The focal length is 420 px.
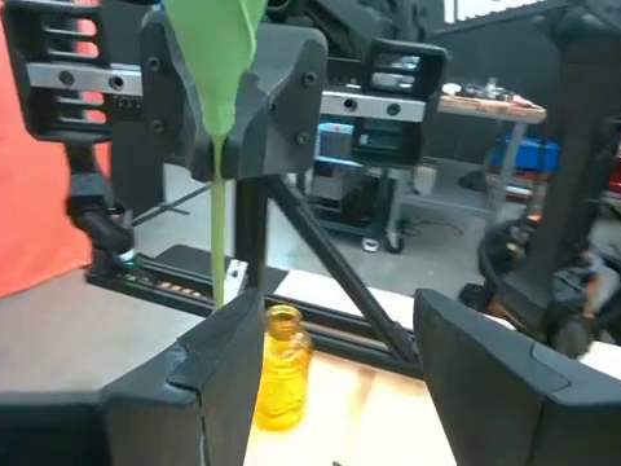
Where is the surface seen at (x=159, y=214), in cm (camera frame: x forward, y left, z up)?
(307.1, 111.8, 13.9)

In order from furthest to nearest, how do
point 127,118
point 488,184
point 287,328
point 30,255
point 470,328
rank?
point 488,184, point 30,255, point 287,328, point 127,118, point 470,328

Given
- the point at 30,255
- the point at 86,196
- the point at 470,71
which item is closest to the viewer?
the point at 86,196

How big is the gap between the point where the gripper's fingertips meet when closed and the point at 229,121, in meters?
0.057

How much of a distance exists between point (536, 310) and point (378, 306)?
0.171m

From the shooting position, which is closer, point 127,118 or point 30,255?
point 127,118

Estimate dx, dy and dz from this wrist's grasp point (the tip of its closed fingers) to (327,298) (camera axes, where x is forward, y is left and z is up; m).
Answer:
(0.543, -0.019, -0.082)

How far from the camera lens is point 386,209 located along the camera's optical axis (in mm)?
2808

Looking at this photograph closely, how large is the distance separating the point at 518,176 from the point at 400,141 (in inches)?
156.68

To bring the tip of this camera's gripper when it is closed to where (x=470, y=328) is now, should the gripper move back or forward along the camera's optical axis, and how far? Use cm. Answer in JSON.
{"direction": "back", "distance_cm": 2.6}

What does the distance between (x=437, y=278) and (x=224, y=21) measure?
8.286 ft

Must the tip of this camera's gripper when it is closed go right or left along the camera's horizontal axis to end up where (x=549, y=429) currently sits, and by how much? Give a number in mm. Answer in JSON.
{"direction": "right", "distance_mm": 25}

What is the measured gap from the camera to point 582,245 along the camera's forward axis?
0.439 meters

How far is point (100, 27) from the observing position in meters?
0.172

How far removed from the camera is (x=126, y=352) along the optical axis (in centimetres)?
168.9

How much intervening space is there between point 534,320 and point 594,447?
46.1 cm

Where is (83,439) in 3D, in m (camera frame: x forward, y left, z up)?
(0.035, 0.019, -0.018)

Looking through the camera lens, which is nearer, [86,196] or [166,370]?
[166,370]

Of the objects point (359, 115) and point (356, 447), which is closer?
point (359, 115)

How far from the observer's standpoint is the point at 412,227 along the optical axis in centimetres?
316.2

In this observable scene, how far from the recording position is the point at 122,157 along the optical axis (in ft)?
8.483

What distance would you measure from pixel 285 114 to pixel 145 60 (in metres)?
0.057

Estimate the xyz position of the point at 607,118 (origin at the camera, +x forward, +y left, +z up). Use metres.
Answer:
(0.371, -0.261, 0.101)

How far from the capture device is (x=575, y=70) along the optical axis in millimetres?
369

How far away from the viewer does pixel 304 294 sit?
660 mm

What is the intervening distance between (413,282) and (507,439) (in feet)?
7.976

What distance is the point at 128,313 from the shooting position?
193.3 cm
